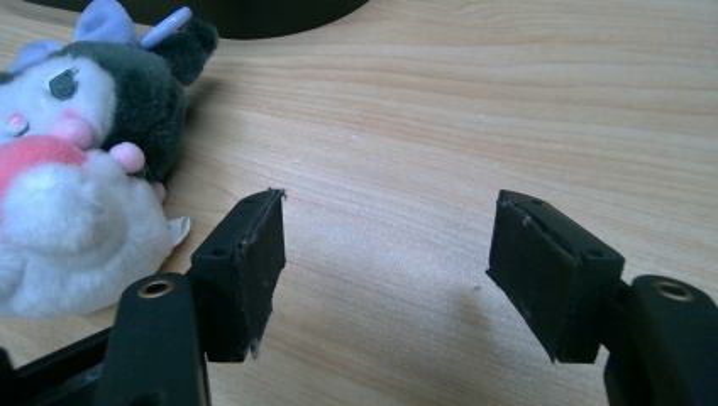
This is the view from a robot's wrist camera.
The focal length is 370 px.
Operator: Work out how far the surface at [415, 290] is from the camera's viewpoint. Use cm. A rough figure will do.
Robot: Somewhere near 12 cm.
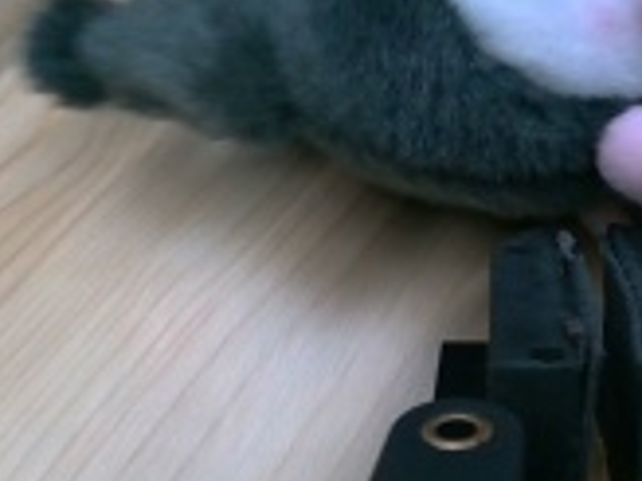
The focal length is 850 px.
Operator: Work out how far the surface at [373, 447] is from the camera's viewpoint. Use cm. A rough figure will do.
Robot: Somewhere near 11 cm.
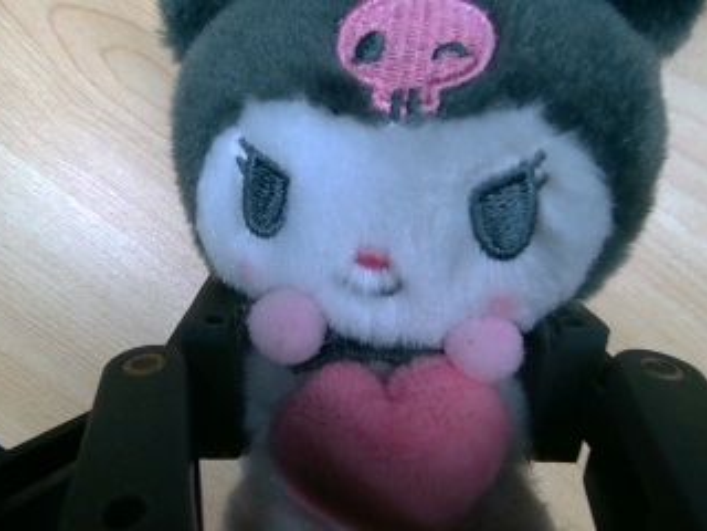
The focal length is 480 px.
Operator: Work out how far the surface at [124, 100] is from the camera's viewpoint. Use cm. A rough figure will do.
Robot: Somewhere near 16 cm.
